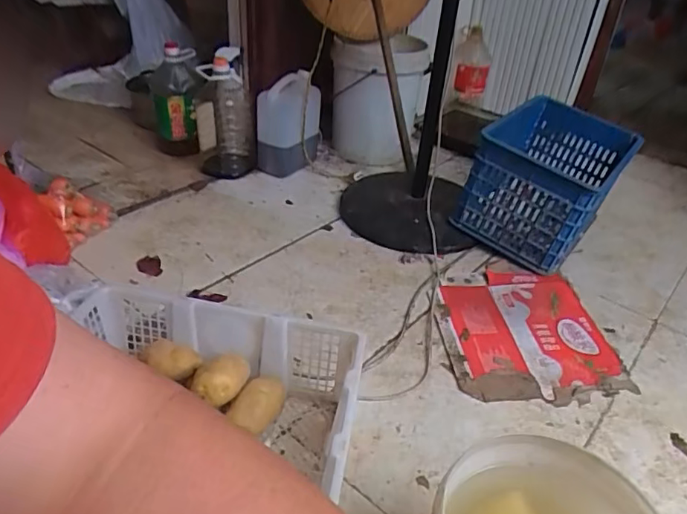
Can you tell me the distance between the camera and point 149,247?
123.6 centimetres

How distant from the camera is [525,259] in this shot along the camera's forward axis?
52.03 inches

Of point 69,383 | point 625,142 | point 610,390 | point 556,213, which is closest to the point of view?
point 69,383

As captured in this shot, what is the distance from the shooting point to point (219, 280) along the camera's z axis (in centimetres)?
119.4

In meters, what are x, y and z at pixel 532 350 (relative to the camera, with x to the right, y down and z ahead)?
(0.379, 0.188, 1.080)

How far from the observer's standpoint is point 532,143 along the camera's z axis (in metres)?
1.536

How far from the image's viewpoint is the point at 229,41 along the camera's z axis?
1408mm

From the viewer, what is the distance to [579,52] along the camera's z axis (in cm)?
211.4

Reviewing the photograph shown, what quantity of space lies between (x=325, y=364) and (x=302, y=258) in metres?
0.400

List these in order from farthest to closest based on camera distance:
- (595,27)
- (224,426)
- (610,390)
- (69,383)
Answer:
(595,27) > (610,390) > (224,426) > (69,383)

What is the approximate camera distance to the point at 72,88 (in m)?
2.002

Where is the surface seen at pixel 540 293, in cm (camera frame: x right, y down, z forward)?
(44.6, 8.4, 122.3)

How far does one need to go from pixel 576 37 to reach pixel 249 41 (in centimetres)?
139.8

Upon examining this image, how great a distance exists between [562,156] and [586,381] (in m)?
0.729

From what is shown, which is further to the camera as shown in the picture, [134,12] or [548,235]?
[134,12]

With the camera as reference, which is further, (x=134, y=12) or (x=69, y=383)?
(x=134, y=12)

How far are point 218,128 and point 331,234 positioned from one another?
0.479m

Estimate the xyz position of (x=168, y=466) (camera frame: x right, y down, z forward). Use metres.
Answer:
(-0.076, 0.091, 0.234)

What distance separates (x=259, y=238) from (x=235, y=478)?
1.134 m

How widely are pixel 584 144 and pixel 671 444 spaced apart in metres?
0.830

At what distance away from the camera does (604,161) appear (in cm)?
142.5

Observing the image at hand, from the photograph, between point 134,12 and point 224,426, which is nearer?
point 224,426

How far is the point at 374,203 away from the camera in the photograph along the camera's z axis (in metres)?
1.434
